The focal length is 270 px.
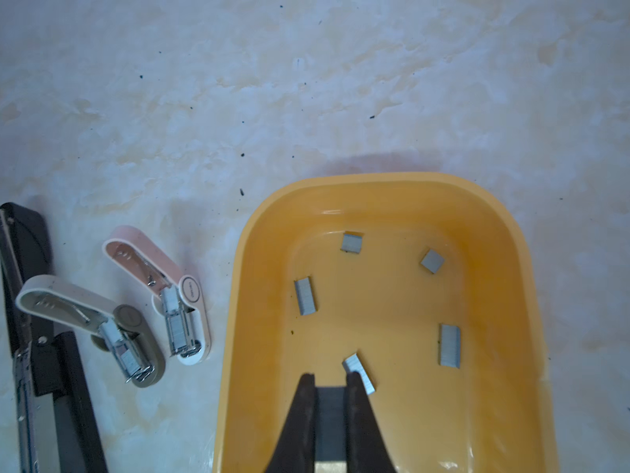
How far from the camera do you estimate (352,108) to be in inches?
9.68

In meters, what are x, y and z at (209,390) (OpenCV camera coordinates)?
(-0.084, 0.116, 0.218)

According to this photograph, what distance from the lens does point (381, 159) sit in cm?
22.8

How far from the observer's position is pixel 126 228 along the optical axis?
0.19m

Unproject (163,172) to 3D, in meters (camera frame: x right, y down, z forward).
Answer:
(-0.153, -0.061, 0.278)

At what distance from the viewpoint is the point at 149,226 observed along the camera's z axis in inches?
10.50

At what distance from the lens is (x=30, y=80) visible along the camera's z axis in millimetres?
357

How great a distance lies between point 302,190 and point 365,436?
0.414 ft

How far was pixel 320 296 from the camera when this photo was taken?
0.21m

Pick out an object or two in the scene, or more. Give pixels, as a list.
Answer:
- yellow tray [382,176]

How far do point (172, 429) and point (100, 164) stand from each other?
0.26 m

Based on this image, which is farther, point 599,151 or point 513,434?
point 599,151

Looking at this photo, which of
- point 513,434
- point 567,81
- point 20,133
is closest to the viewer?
point 513,434

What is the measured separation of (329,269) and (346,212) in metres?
0.05

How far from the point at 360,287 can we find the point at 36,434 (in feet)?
0.89

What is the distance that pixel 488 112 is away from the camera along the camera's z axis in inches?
8.52

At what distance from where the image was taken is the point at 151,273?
0.689 ft

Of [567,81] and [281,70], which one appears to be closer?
[567,81]
